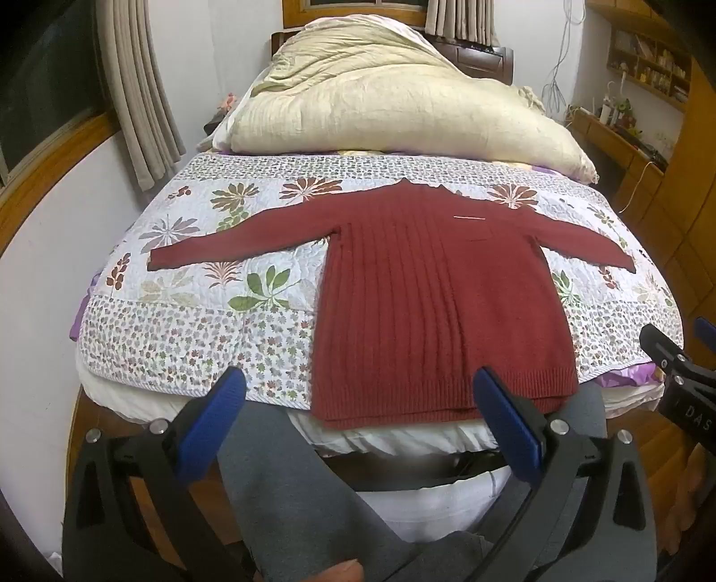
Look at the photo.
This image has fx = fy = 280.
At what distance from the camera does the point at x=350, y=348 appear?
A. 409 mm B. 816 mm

A. 409 mm

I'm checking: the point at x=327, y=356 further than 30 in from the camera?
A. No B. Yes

A. No

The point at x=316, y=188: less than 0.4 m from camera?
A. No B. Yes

A. No

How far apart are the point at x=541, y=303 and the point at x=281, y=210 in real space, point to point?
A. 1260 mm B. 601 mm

B. 601 mm

